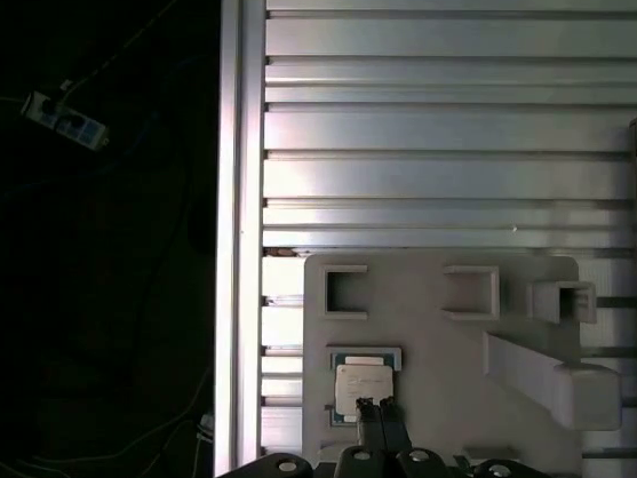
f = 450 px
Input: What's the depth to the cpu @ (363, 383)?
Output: 33.6 cm
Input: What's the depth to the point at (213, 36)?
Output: 122.0 cm
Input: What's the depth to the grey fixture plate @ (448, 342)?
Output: 35.0 cm
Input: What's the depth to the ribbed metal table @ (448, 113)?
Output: 37.0 cm
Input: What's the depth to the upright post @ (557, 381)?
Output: 21.8 cm
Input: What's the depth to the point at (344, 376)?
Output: 33.8 cm
